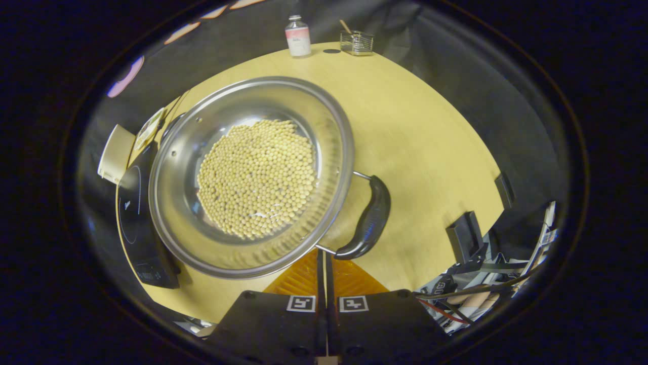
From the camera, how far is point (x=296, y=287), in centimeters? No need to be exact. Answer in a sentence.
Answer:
The distance between the lens and point (x=296, y=287) is 8cm.
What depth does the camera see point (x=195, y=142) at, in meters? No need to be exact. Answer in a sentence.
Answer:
In this image, the depth of point (x=195, y=142) is roughly 0.20m.
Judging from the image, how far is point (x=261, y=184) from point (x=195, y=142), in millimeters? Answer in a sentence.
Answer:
Taking depth into account, point (x=261, y=184) and point (x=195, y=142) are 161mm apart.
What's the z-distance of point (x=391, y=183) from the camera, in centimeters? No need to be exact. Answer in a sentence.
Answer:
From the lens, point (x=391, y=183) is about 20cm away.
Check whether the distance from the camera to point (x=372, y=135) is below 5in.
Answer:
no
